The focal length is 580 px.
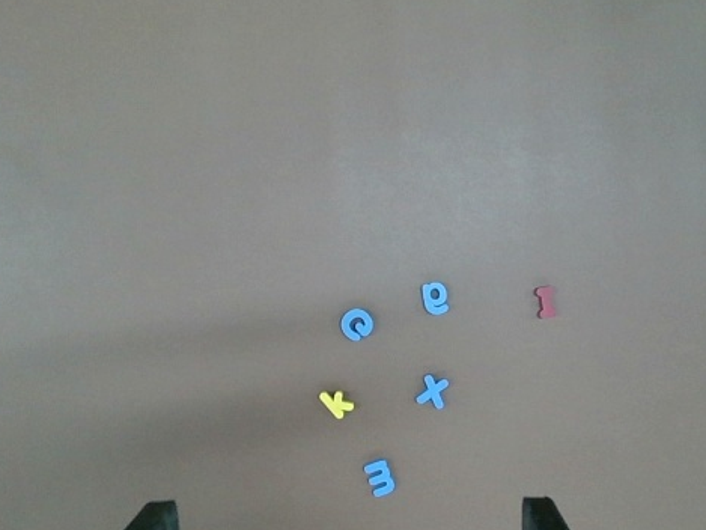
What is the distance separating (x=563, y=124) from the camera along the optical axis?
1.912ft

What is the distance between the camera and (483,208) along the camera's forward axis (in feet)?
1.934

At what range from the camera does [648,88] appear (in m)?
0.578

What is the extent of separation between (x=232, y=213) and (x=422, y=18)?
10.65 inches

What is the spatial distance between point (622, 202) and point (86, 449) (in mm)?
613

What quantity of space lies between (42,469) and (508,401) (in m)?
0.494

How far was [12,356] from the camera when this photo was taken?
2.019 feet

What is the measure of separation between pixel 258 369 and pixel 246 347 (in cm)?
2.6

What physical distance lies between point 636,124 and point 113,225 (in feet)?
1.769

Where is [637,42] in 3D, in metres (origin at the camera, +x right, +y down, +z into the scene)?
(0.286, -0.223, 0.577)

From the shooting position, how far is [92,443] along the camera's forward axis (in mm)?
615

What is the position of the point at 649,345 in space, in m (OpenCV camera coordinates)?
(0.311, 0.084, 0.586)

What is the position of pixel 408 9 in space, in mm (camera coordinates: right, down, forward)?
(56, -252, 586)

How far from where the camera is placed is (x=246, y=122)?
23.49 inches

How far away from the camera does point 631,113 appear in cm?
58.0

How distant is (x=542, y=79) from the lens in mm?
582

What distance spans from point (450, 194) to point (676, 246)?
0.790ft

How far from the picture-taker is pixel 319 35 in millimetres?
591
